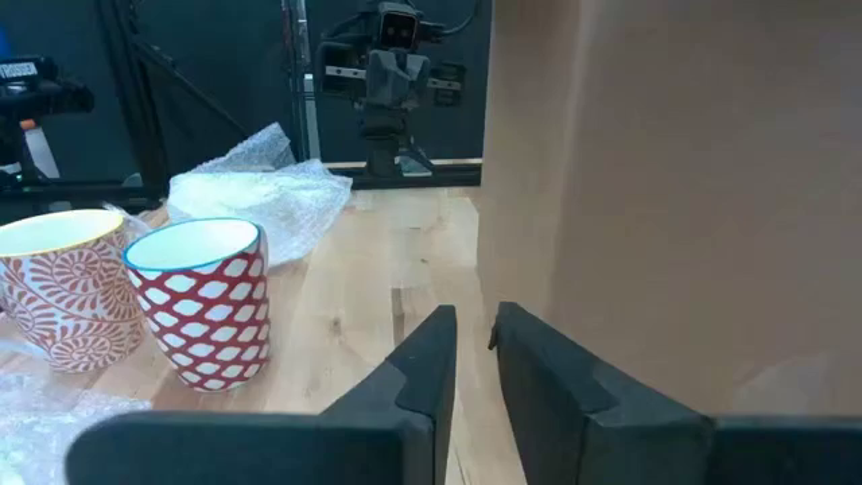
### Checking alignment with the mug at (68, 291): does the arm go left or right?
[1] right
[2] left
2

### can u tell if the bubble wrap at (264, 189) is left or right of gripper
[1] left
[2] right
1

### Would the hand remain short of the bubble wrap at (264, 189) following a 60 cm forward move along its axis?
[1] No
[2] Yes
1

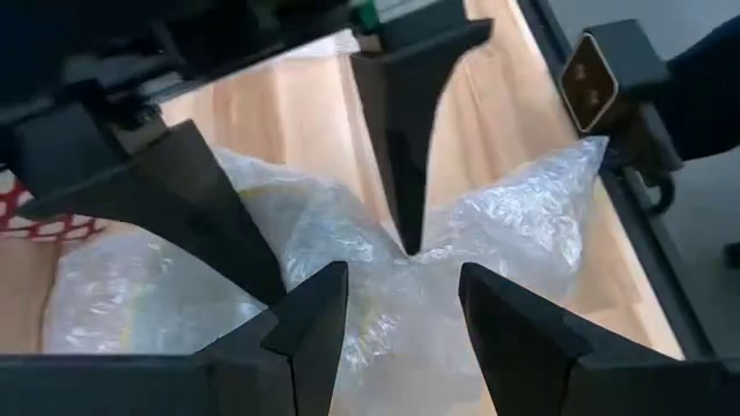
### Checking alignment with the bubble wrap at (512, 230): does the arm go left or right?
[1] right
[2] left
1

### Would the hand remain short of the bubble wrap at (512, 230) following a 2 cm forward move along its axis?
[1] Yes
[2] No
1

